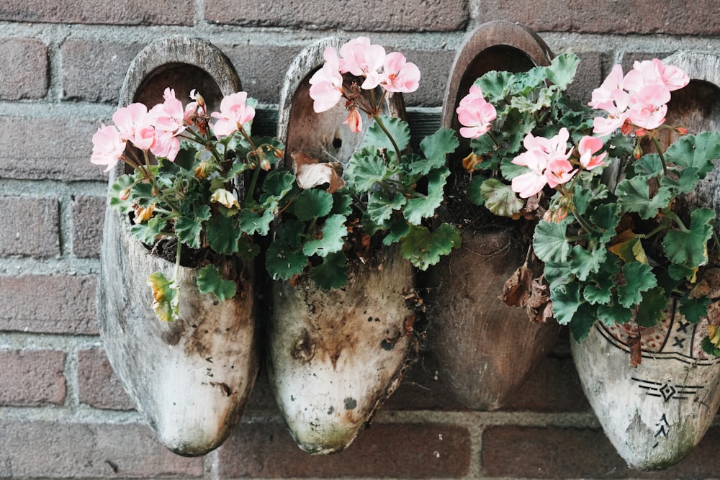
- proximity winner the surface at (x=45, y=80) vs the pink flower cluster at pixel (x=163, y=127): the pink flower cluster at pixel (x=163, y=127)
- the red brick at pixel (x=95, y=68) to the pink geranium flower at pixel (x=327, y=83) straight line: 27.6 centimeters
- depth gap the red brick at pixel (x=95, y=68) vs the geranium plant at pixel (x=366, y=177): 16.6 centimeters
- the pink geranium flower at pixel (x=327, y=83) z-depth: 71.8 centimeters
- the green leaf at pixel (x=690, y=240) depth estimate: 72.0 centimeters
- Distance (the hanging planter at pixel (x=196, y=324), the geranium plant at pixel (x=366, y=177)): 16.9 centimeters
